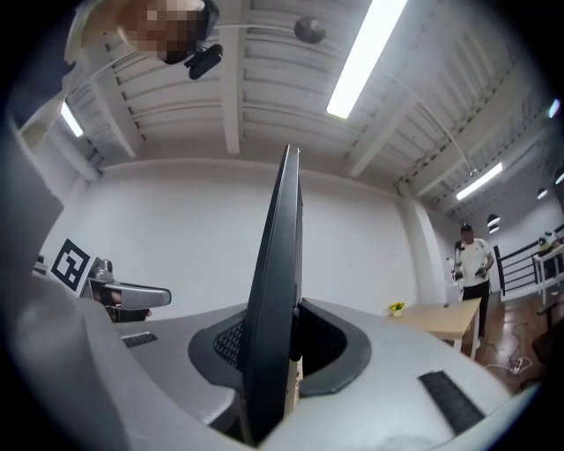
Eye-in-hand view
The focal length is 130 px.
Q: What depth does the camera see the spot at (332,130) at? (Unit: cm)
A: About 150.1 cm.
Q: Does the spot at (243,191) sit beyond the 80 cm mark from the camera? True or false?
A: True.
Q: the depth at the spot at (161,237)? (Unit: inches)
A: About 40.6 in.
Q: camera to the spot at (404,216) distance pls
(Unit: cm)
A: About 209.3 cm.
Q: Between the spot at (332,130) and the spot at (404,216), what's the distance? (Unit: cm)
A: About 215.3 cm.
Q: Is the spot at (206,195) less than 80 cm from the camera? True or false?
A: False.
